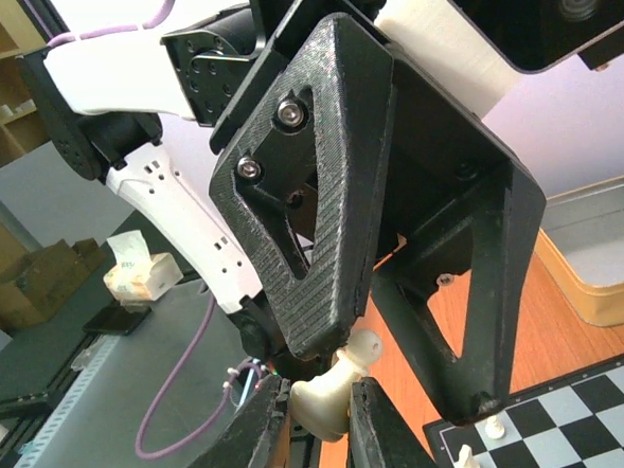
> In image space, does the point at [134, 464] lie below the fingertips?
yes
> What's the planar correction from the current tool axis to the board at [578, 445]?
21.1 cm to the right, 22.4 cm down
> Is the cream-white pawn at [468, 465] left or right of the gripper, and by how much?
12.1 cm to the right
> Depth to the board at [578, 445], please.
33.8 cm
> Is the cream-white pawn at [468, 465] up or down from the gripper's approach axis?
down
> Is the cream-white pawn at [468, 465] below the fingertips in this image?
yes
